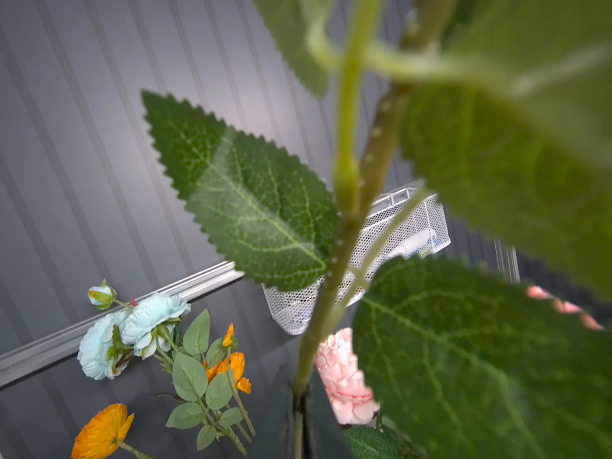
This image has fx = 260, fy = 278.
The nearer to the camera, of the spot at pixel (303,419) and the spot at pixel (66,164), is the spot at pixel (303,419).
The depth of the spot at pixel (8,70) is 322 mm.
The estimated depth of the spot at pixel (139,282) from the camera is 399 mm.
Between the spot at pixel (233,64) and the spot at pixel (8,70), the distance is 301 mm.
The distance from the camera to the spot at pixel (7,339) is 333 mm.
